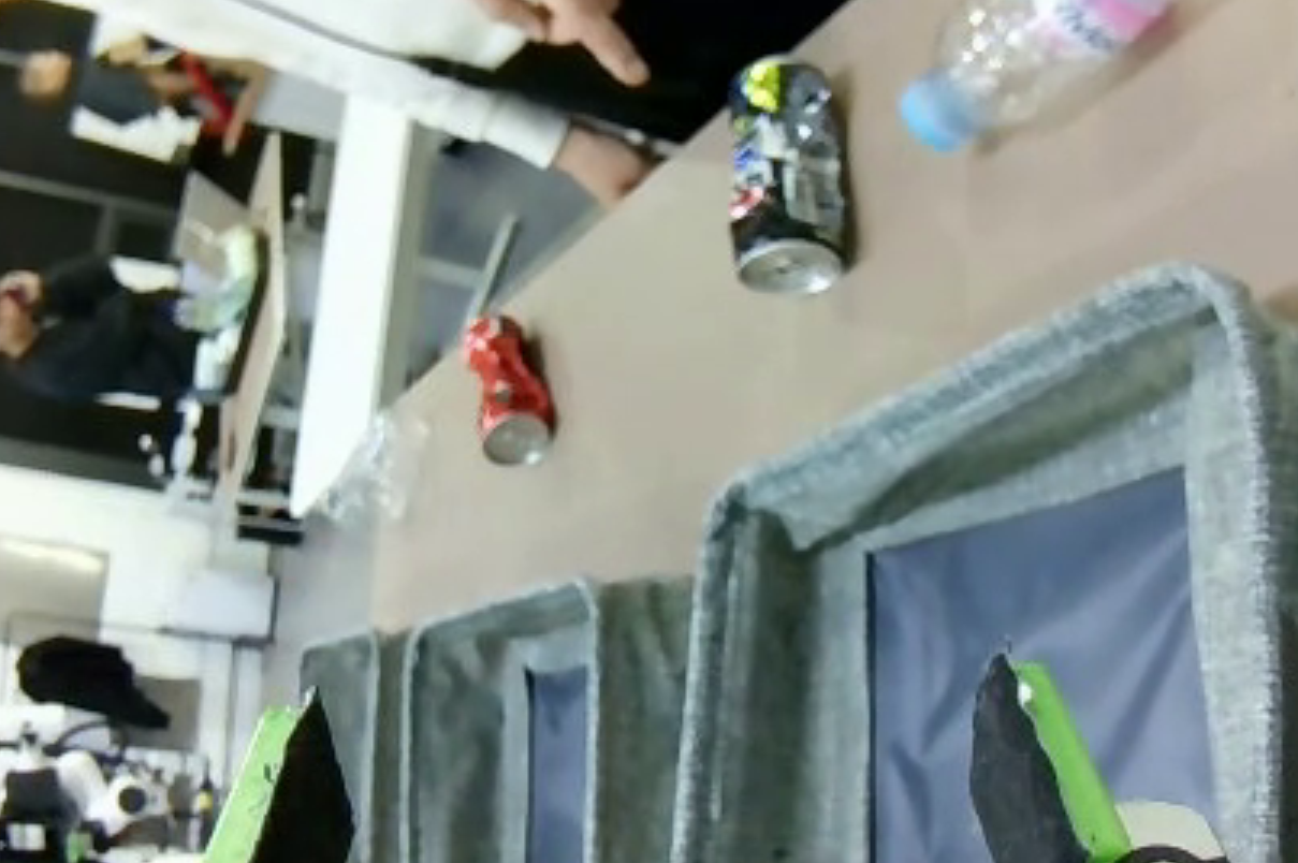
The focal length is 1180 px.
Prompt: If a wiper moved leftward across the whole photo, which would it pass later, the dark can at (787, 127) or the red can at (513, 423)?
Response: the red can

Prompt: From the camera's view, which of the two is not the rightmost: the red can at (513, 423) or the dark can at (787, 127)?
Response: the red can

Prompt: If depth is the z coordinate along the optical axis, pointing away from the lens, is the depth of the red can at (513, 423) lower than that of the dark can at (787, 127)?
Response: no

